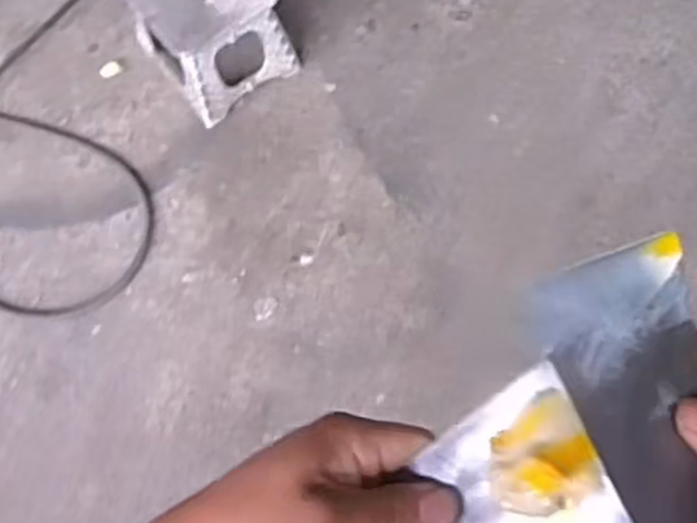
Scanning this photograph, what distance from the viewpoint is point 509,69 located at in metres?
1.748

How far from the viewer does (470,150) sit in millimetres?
1668

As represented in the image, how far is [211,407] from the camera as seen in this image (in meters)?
1.506

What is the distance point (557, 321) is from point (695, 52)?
5.126ft

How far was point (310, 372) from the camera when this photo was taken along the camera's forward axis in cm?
150.9

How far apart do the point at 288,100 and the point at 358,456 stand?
1454mm

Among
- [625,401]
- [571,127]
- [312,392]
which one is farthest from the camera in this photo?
[571,127]

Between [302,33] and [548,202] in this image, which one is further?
[302,33]

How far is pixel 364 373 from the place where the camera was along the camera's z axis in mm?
1509

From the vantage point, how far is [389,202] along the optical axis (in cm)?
161.7

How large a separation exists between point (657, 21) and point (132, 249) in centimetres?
119.4

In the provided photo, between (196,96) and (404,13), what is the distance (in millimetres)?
515

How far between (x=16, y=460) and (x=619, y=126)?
1.280 meters

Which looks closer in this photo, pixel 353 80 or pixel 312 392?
pixel 312 392

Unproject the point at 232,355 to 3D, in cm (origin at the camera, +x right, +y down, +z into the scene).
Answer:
(-20.3, 16.1, 153.0)

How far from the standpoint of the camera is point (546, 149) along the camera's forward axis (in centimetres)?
164.6

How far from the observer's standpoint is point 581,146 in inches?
64.49

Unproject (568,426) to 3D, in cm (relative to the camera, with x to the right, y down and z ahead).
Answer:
(8.8, 6.5, 34.1)

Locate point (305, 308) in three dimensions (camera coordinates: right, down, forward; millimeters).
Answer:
(-77, 81, 1550)

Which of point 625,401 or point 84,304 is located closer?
point 625,401

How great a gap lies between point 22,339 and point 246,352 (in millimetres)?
409

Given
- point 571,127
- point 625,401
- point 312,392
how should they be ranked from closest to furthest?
point 625,401
point 312,392
point 571,127

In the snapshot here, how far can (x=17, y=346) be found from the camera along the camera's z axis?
5.139 ft
